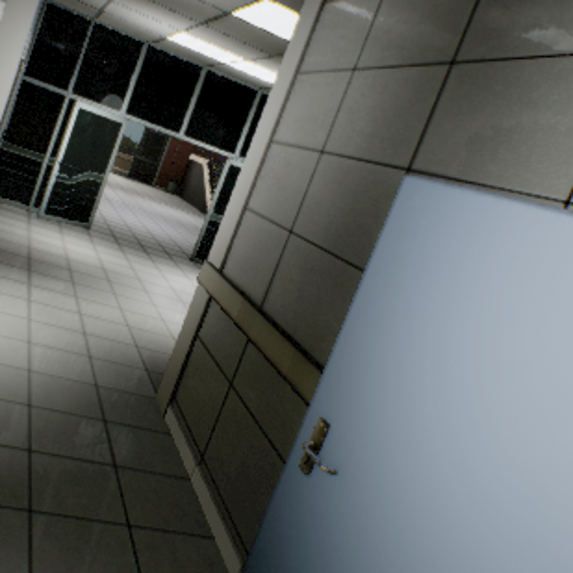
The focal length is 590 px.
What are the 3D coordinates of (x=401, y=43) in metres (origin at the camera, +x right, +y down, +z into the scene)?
(0.55, -1.22, 2.97)

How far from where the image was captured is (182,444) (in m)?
3.93

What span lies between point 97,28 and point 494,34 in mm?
8012

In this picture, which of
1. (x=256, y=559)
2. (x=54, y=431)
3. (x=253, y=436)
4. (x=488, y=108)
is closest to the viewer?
(x=488, y=108)

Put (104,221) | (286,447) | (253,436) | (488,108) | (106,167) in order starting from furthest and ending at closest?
(104,221) > (106,167) > (253,436) > (286,447) > (488,108)

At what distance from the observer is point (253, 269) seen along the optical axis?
3.75 meters

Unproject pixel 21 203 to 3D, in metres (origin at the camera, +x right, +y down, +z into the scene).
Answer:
(-4.37, -1.37, 9.10)

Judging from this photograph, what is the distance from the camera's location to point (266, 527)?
8.26 ft

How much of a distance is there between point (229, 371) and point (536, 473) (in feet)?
7.25

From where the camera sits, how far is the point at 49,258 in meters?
6.98

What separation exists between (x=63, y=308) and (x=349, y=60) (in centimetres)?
365

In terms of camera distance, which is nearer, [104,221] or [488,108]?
[488,108]

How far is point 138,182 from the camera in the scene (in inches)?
870

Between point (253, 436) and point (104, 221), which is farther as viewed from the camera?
point (104, 221)

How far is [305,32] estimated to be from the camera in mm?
3930

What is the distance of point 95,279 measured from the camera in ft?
22.8

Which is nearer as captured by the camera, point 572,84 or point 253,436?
point 572,84

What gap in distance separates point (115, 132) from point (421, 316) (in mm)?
8367

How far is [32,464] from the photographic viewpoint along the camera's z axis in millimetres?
3109

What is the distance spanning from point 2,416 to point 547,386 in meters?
2.94

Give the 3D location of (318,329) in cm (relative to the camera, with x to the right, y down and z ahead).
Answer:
(13, 19, 297)

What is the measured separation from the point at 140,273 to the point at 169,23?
3.39 m

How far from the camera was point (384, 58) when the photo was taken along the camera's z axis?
3.07 m
